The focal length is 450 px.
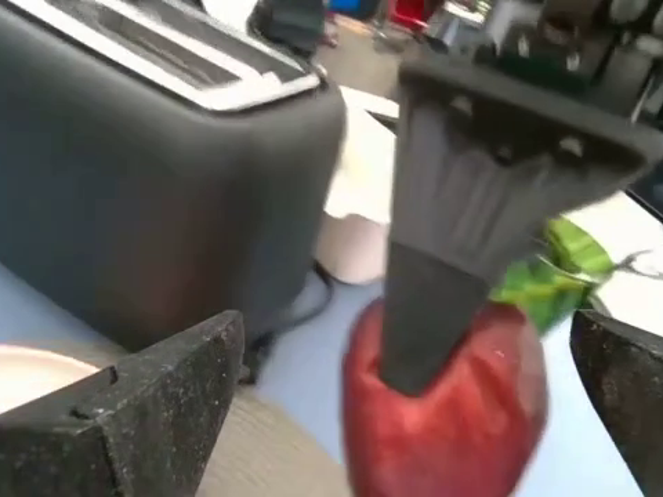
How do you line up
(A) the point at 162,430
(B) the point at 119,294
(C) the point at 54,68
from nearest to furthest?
(A) the point at 162,430
(C) the point at 54,68
(B) the point at 119,294

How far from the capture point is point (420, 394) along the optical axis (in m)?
0.12

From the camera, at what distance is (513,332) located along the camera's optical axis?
11.7cm

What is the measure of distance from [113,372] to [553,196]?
95 mm

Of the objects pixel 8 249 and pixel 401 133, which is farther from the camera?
pixel 8 249

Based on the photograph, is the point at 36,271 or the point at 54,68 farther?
the point at 36,271

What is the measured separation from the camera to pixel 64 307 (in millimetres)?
284

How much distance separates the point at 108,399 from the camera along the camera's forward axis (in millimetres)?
64

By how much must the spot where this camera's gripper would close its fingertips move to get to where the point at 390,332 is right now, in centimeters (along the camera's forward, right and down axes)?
(0.9, -0.3, 0.3)

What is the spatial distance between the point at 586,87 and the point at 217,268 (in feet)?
0.60

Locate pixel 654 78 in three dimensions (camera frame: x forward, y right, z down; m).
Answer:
(0.087, 0.068, -0.036)

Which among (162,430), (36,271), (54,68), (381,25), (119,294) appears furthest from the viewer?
(381,25)

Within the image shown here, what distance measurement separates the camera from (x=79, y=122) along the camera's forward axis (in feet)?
0.67

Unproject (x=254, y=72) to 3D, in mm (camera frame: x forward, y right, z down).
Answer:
(233, -39, -92)

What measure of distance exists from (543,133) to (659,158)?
0.077 feet

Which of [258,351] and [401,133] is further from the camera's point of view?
[258,351]

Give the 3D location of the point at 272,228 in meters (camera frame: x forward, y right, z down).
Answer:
(0.242, -0.031, -0.011)

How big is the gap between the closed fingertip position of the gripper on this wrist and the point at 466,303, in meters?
0.02

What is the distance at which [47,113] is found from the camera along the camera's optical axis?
0.21 meters

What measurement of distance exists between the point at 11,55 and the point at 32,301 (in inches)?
6.27

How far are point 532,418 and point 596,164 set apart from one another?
2.61 inches

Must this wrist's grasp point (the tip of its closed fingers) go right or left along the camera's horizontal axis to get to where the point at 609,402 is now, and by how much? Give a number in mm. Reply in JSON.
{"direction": "right", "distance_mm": 39}

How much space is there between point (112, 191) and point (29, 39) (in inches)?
2.92

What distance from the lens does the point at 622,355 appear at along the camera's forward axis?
0.08m

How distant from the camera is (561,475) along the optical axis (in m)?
0.30

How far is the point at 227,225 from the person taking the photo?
0.21 metres

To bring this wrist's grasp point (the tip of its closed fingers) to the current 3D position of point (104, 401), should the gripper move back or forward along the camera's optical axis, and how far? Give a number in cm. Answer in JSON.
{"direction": "back", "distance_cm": 4.4}
